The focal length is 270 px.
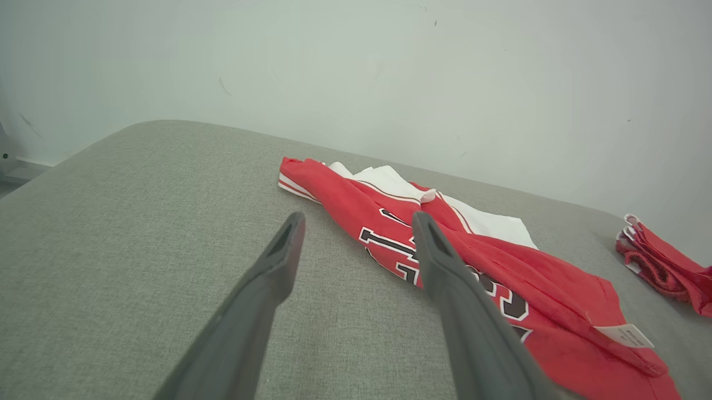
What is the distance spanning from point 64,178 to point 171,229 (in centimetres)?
15.4

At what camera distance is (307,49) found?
53.8 cm

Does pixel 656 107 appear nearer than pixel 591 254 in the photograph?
No

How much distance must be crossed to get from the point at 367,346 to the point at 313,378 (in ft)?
0.141

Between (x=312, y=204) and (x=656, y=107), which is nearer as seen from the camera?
(x=312, y=204)

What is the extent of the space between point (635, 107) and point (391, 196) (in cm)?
75.7

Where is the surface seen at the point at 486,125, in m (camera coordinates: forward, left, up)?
(0.639, -0.313, 0.159)

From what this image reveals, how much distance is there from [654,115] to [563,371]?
80.8 centimetres

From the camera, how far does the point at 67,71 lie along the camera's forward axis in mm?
532

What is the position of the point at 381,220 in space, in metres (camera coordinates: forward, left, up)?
(0.241, -0.024, -0.026)

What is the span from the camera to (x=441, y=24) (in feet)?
1.721

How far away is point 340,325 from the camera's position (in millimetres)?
202

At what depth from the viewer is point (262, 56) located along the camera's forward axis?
0.541 m

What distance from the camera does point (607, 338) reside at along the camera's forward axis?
0.692 ft

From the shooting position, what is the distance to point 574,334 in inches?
8.51

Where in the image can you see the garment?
[476, 264]

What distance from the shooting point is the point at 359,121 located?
2.036ft

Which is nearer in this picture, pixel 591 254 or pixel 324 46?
pixel 591 254
